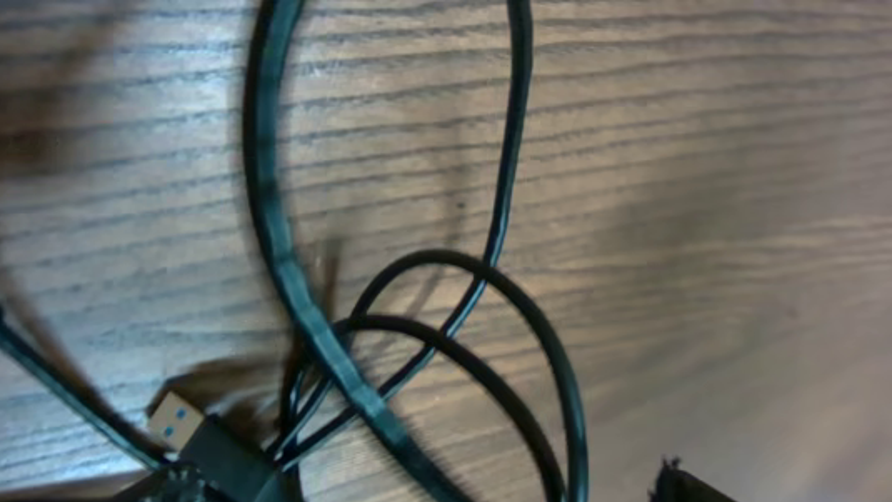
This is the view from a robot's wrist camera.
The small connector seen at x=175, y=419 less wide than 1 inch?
Yes

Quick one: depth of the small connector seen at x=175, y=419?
15.4 centimetres

